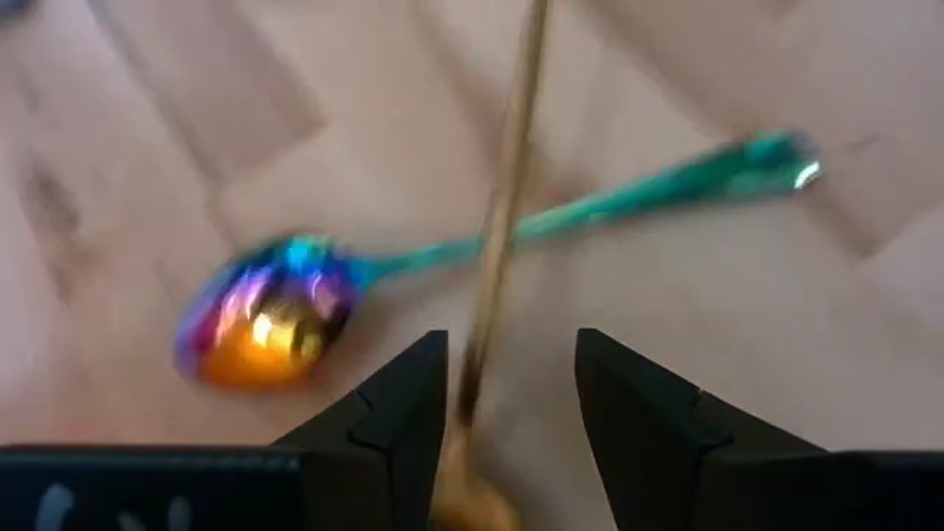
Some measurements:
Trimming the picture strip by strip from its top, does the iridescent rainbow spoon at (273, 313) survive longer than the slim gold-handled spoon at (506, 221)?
yes

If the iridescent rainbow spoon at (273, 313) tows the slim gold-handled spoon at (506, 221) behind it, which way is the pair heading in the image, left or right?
left

